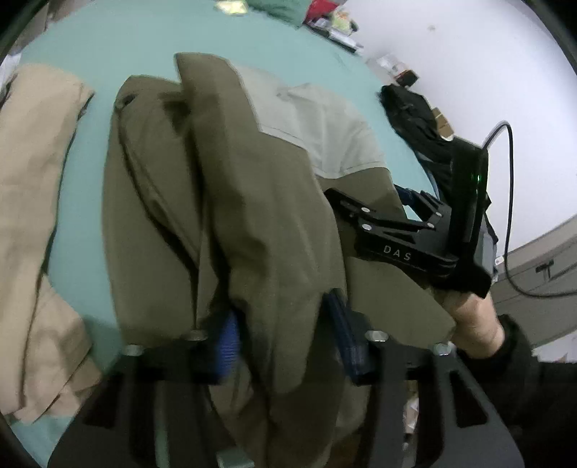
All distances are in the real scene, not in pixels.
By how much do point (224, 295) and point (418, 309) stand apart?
117 millimetres

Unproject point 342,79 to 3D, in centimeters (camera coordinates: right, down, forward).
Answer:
(18.2, -50.7, 57.3)

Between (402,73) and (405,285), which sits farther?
(402,73)

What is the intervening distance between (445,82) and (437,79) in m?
0.102

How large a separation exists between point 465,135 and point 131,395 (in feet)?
8.510

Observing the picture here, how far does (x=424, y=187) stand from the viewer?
53.6 cm

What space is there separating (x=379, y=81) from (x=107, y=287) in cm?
139.6

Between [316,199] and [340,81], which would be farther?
[340,81]

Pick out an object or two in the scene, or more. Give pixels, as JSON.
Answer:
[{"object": "large olive garment", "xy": [252, 179]}, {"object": "beige garment", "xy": [32, 179]}]

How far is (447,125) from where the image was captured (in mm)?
1472

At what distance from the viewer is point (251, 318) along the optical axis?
0.095 m

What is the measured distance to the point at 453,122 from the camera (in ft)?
5.174

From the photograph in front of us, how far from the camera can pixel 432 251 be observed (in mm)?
124

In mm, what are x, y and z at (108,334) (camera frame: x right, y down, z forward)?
(-132, 74, 113)

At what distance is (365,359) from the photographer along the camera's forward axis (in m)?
0.068

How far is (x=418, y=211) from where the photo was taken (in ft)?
0.641

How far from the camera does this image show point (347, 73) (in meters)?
0.642

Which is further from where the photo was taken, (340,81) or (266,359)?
(340,81)
